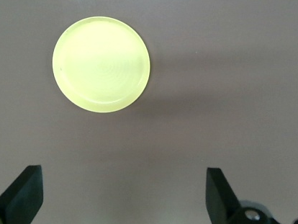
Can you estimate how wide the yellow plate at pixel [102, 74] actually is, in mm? Probably around 187 mm.
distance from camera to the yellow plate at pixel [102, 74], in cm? 54.3 cm from the camera.
